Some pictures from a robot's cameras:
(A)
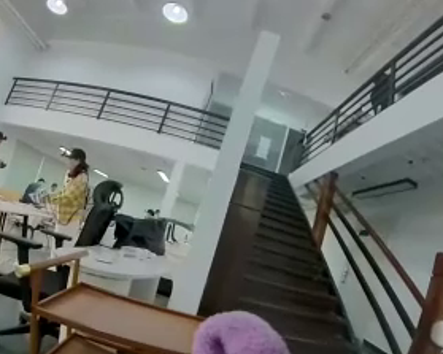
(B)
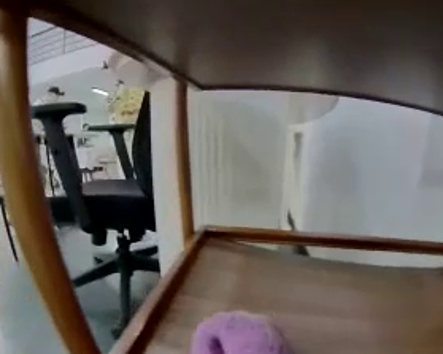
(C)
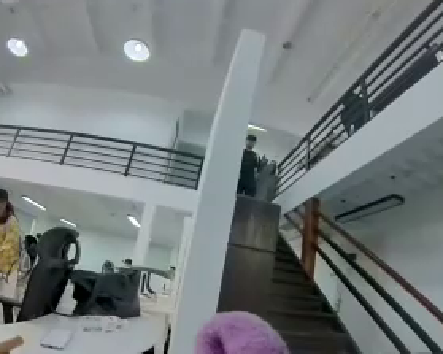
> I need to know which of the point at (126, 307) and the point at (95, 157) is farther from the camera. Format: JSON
{"result": "point at (95, 157)"}
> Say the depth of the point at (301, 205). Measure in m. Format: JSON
{"result_m": 2.88}
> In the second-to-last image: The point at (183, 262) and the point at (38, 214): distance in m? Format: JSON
{"result_m": 0.19}
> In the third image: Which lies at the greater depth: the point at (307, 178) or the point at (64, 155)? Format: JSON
{"result": "point at (64, 155)"}
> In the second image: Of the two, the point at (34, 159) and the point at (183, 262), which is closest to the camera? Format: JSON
{"result": "point at (34, 159)"}
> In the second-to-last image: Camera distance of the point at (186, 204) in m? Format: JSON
{"result_m": 0.32}
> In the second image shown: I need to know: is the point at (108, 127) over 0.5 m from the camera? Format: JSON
{"result": true}
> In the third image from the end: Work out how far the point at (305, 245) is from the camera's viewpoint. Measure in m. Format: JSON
{"result_m": 2.26}
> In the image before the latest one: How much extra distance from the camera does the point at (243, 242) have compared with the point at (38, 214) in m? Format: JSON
{"result_m": 0.24}
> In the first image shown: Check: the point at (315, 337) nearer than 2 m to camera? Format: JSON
{"result": true}
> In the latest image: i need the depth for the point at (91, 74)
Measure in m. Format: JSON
{"result_m": 4.47}
